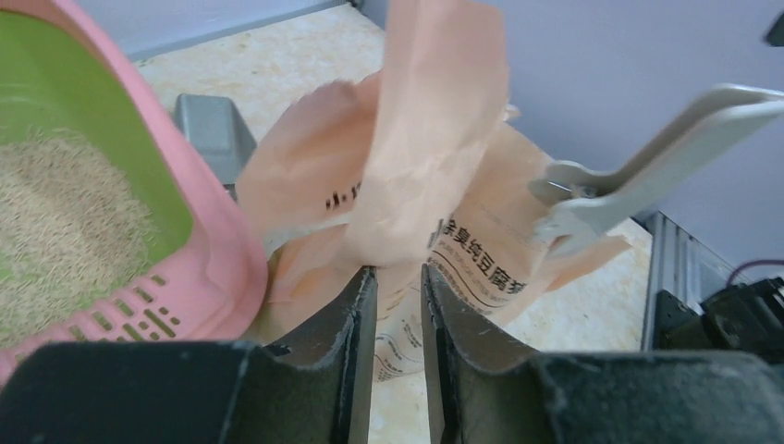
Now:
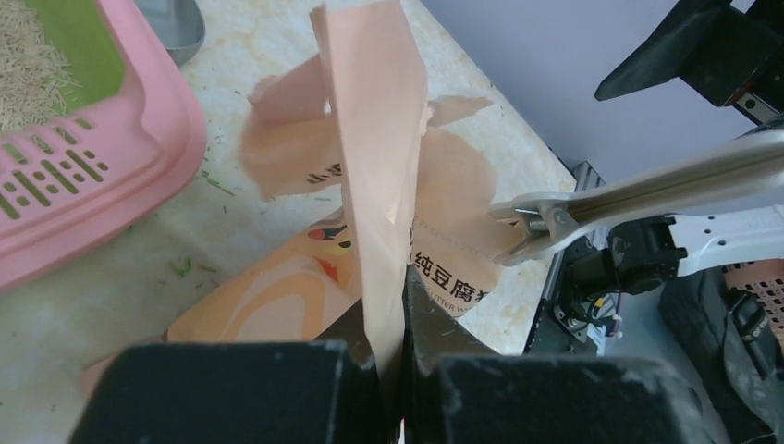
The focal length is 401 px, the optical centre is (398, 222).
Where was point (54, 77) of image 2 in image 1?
[138, 227]
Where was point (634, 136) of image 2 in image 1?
[709, 179]
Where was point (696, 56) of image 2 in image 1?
moved
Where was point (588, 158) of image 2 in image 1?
[661, 207]
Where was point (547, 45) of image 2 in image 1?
[592, 103]
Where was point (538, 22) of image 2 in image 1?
[578, 83]
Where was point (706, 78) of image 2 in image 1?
moved
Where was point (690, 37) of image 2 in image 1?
moved
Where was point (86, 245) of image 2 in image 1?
hidden
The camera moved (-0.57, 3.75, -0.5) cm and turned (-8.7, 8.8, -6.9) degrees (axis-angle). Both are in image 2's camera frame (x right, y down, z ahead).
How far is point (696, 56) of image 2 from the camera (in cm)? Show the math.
Match in image 1: it moved, so can't triangulate
Estimated depth ≈ 27.0 cm
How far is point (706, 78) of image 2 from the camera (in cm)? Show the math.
Match in image 1: it moved, so can't triangulate
Estimated depth ≈ 27.0 cm
